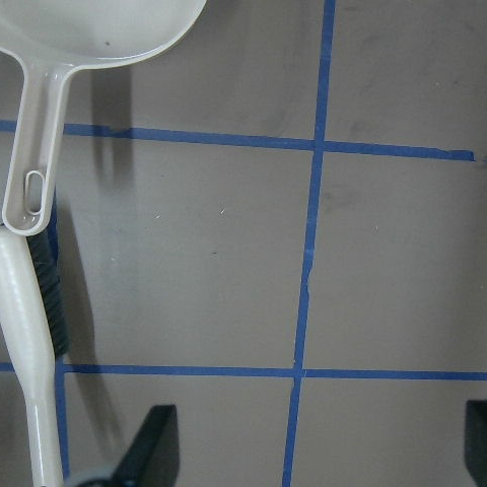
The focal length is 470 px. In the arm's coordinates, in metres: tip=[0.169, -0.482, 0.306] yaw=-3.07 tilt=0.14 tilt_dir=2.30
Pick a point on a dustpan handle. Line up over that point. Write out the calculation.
Dustpan handle: at (41, 122)
Going straight down, the gripper lands at: (272, 241)
Offset right in the picture ≈ -0.176 m
Offset up in the picture ≈ 0.111 m
Picture right, in the arm's axes = (cos(yaw), sin(yaw)) = (cos(-3.07), sin(-3.07)) = (-0.997, -0.072)
Picture up, in the arm's axes = (-sin(yaw), cos(yaw)) = (0.072, -0.997)
Move = offset right * picture right + offset up * picture up = -0.176 * (-0.997, -0.072) + 0.111 * (0.072, -0.997) = (0.183, -0.098) m
Goal = tip + move = (0.169, -0.482) + (0.183, -0.098) = (0.352, -0.580) m
Distance to move = sqrt(0.183^2 + (-0.098)^2) = 0.208 m
Lined up to begin with (within 0.02 m)? 0.208 >= 0.02, so no
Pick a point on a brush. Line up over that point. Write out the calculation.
Brush: at (20, 266)
Going straight down, the gripper lands at: (272, 241)
Offset right in the picture ≈ -0.212 m
Offset up in the picture ≈ -0.004 m
Picture right, in the arm's axes = (cos(yaw), sin(yaw)) = (cos(-3.07), sin(-3.07)) = (-0.997, -0.072)
Picture up, in the arm's axes = (-sin(yaw), cos(yaw)) = (0.072, -0.997)
Move = offset right * picture right + offset up * picture up = -0.212 * (-0.997, -0.072) + (-0.004) * (0.072, -0.997) = (0.211, 0.019) m
Goal = tip + move = (0.169, -0.482) + (0.211, 0.019) = (0.380, -0.463) m
Distance to move = sqrt(0.211^2 + 0.019^2) = 0.212 m
Lined up to begin with (within 0.02 m)? 0.212 >= 0.02, so no
